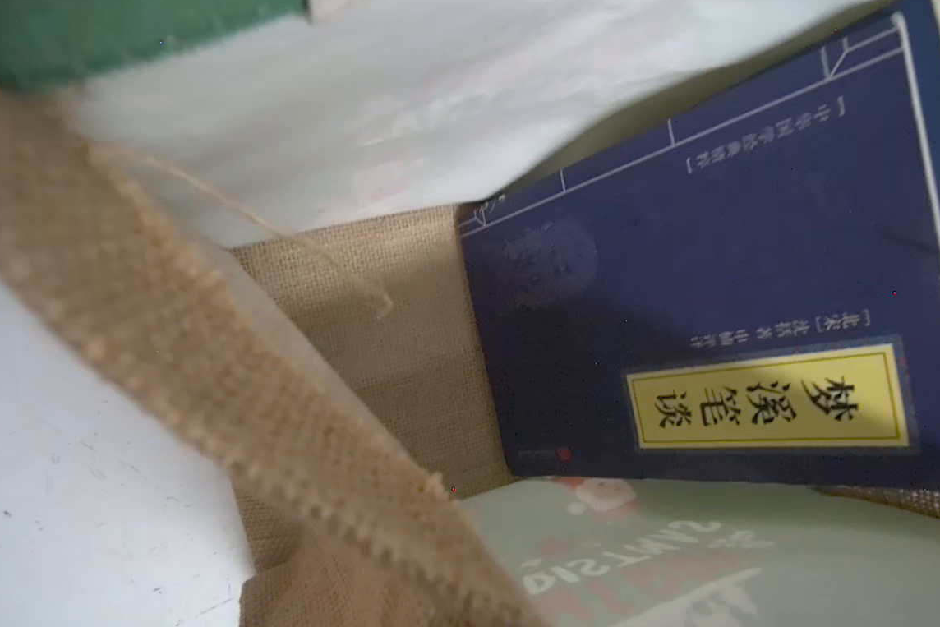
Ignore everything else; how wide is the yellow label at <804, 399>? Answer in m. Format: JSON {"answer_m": 0.030}
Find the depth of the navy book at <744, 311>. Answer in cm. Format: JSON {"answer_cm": 19.4}
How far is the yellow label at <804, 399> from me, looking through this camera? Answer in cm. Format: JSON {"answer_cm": 18.7}
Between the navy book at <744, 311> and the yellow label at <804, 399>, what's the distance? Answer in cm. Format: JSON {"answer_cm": 3.4}
